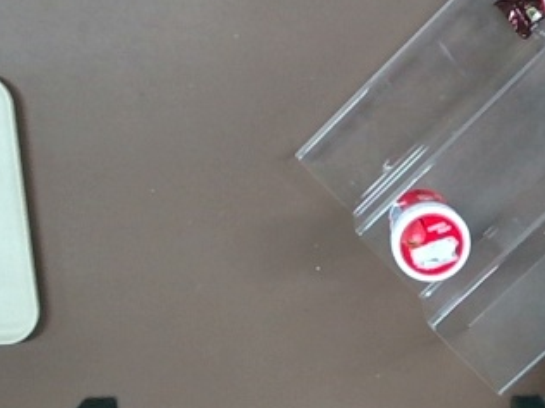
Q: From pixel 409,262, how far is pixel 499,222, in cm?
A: 21.7
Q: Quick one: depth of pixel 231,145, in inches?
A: 24.8
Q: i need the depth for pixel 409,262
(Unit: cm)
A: 42.5
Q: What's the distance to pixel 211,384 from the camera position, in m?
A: 0.677
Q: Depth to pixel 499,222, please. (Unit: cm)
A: 60.5
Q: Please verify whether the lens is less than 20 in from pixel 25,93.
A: Nope
